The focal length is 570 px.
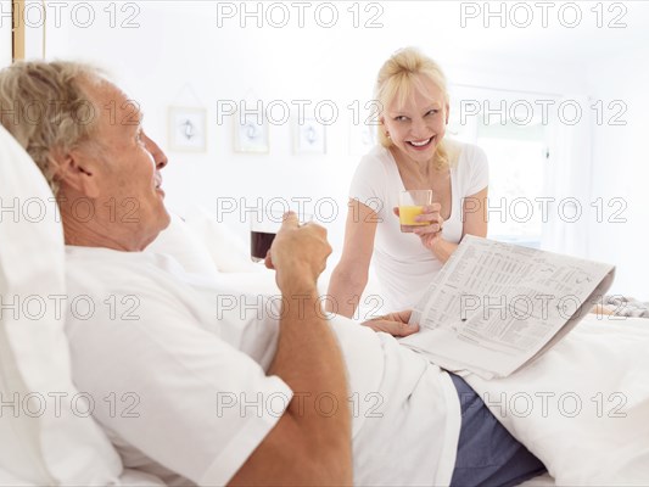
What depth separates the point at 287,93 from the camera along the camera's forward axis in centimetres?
479

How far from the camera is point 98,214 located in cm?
104

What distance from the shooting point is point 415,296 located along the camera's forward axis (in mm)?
2119

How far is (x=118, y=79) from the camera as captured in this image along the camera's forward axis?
112cm

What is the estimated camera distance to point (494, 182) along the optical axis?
6.37 metres

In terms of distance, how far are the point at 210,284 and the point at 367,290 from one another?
2.31 meters

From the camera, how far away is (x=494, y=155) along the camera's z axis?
21.0ft

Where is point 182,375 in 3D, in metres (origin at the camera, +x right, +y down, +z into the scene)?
(-0.19, 0.18, 0.78)

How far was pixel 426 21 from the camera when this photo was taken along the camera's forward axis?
4886mm

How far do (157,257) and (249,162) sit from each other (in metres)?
3.64

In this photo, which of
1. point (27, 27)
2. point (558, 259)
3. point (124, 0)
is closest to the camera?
point (558, 259)

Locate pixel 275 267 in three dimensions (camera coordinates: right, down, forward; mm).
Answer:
(-93, 45, 1093)

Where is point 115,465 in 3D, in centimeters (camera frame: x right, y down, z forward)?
(-30, 31, 82)

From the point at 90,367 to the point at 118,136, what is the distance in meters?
0.44

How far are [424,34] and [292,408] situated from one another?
496 centimetres

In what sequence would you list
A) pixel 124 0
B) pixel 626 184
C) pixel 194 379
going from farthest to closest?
pixel 626 184 → pixel 124 0 → pixel 194 379

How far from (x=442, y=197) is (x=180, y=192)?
2856 millimetres

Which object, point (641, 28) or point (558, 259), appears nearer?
point (558, 259)

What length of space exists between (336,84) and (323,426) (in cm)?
446

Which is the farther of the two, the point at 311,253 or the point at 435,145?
the point at 435,145

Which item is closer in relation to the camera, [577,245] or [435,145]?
[435,145]

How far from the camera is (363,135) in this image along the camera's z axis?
5.12m

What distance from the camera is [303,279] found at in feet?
3.34
